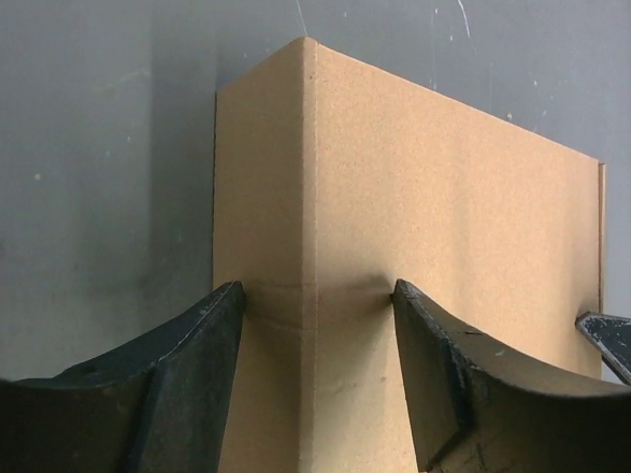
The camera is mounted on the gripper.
depth of the spot at pixel (463,253) (cm):
17.7
point-to-point distance the paper box @ (416,195)–the spot at pixel (242,160) (cm):
6.6
measured depth of the paper box @ (416,195) (cm):
15.7
